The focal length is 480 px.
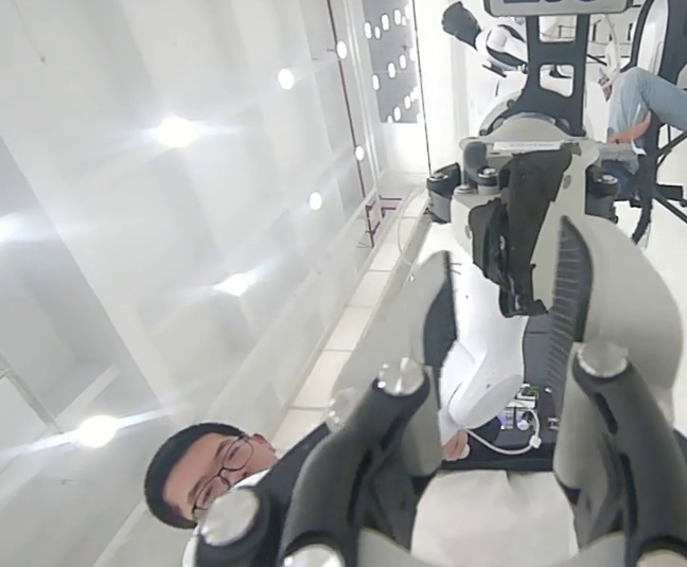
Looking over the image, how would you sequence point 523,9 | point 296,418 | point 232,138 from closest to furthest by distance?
point 523,9 < point 232,138 < point 296,418

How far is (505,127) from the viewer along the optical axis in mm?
234

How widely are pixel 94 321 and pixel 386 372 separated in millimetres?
4936

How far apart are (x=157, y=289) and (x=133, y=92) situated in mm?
1743

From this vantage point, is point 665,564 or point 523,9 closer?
point 665,564

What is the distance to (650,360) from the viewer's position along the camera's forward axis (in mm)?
80

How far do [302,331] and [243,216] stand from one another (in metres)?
1.667

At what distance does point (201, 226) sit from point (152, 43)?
167.7 cm

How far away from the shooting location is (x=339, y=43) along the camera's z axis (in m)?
6.753

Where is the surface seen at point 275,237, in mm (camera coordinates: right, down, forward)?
(-693, -558, 6083)

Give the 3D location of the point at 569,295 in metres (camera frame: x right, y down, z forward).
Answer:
(0.051, 0.003, 0.097)

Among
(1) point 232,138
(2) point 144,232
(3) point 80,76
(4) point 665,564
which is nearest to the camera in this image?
(4) point 665,564

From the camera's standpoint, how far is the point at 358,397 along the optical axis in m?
0.092

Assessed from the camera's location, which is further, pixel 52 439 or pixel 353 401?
pixel 52 439

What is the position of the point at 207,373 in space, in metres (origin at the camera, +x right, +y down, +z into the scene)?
(-1.206, 0.868, 5.407)

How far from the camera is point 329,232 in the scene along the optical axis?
6.864 m

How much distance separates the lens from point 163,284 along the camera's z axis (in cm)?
503.9

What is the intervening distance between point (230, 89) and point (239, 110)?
0.725ft

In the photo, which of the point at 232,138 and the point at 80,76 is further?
the point at 232,138

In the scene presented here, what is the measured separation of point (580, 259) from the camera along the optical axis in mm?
97

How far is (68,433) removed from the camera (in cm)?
461.2

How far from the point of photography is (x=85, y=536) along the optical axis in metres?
4.697
